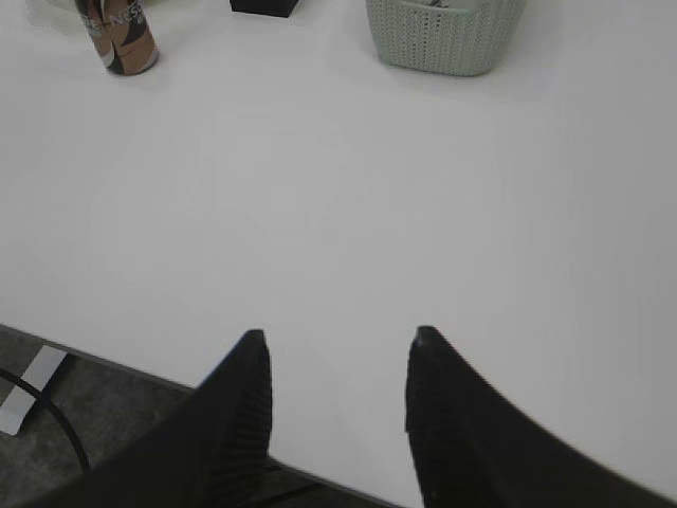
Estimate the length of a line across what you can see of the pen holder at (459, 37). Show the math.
Real size ≈ 12.8 cm
Edges: (373, 38), (510, 38)
Apparent size = 510 - 373 = 137 px
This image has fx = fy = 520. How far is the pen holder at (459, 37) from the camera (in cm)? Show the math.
Depth = focal length * real size / apparent size = 520 * 12.8 / 137 = 48.6 cm
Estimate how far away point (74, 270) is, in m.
0.409
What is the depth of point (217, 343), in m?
0.365
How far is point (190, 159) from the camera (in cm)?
47.3
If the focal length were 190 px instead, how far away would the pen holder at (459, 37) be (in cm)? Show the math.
Depth = focal length * real size / apparent size = 190 * 12.8 / 137 = 17.8 cm
